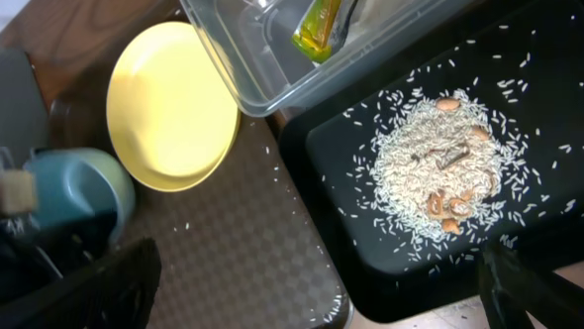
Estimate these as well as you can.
Suppose a robot drags the yellow plate at (172,112) a little to the left. Relative to the image, is that toward the centre or away from the centre?
A. away from the centre B. toward the centre
A
To push the yellow plate at (172,112) out of the shot without it ever being centred, should the camera turn right or left?
A. left B. right
B
